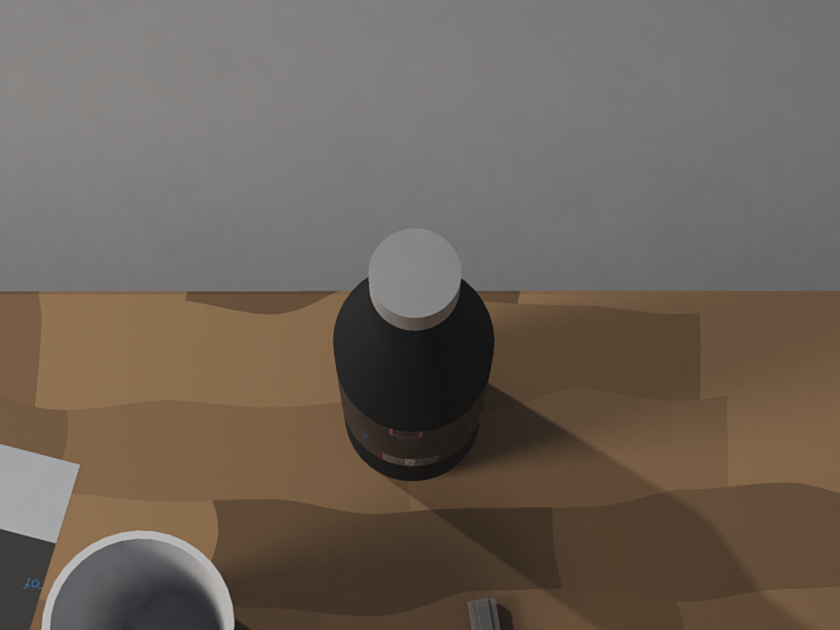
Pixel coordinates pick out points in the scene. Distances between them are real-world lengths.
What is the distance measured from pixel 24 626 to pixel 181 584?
7.7 cm

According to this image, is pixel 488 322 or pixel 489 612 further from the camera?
pixel 489 612

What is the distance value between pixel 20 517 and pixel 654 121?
88.7 centimetres

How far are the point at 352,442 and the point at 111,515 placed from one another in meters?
0.110

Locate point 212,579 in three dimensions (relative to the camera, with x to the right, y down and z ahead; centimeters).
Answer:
(-7.9, 10.0, 71.2)

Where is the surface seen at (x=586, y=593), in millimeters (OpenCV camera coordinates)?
(72, 120, 810)

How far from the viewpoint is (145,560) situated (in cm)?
74.2

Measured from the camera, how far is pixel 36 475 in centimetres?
82.1

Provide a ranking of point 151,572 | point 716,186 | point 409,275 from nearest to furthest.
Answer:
point 409,275
point 151,572
point 716,186

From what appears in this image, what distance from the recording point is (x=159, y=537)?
0.709m

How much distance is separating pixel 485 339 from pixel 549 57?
94.3cm

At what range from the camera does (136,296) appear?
2.762ft

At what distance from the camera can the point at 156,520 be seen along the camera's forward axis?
817 millimetres

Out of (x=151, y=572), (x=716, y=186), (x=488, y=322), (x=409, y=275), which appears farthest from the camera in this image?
(x=716, y=186)

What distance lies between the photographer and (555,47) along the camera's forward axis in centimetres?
159.8

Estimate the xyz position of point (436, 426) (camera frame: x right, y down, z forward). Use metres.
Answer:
(0.006, 0.042, 0.707)

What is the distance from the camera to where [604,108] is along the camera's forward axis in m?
1.584

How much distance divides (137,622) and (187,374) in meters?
0.111

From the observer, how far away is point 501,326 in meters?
0.839

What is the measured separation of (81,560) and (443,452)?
0.154 meters

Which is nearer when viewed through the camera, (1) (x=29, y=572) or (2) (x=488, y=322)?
(2) (x=488, y=322)

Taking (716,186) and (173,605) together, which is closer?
(173,605)

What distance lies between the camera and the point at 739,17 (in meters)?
1.606
